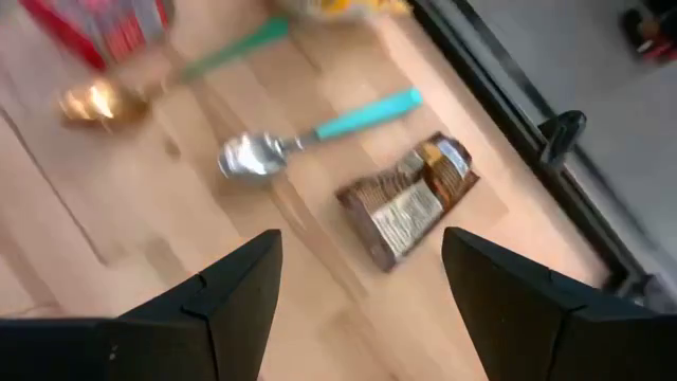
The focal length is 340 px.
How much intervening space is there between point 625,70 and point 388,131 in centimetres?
198.7

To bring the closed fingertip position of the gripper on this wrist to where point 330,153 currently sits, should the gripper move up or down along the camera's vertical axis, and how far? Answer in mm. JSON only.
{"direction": "up", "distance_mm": 48}

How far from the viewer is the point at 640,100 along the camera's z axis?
5.382 ft

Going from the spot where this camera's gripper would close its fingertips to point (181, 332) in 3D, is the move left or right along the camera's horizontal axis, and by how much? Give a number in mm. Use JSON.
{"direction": "left", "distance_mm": 34}

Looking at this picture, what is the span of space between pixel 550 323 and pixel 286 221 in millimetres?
228

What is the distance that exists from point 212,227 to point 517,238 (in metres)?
0.28

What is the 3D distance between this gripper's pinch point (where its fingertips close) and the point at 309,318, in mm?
177

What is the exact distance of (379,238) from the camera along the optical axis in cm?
28.9

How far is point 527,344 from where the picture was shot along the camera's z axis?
7.3 cm

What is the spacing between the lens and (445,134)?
0.34 metres

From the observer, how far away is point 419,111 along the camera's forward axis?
335 millimetres

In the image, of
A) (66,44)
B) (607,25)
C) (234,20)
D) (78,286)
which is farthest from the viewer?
(607,25)

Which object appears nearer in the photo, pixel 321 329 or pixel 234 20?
pixel 321 329

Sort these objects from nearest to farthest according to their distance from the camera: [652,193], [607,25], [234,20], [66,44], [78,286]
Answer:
1. [78,286]
2. [66,44]
3. [234,20]
4. [652,193]
5. [607,25]

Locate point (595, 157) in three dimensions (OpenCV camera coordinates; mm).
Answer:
(1126, -134, 1490)

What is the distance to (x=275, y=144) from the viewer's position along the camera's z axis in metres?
0.28

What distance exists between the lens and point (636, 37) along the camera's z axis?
1.69 metres

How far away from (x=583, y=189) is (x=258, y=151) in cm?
30.8

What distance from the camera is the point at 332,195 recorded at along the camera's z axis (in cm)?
29.3

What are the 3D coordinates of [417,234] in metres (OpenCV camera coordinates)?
(0.069, 0.041, 0.300)

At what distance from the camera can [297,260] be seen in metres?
0.27

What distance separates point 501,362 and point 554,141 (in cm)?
31.6

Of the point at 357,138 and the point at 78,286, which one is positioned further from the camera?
the point at 357,138

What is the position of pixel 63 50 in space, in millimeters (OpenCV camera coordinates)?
(-216, -109, 269)

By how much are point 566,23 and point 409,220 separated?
1912mm

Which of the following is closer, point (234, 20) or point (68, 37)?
point (68, 37)

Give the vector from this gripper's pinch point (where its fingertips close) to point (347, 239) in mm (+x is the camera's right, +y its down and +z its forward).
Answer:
(-2, 24, 177)
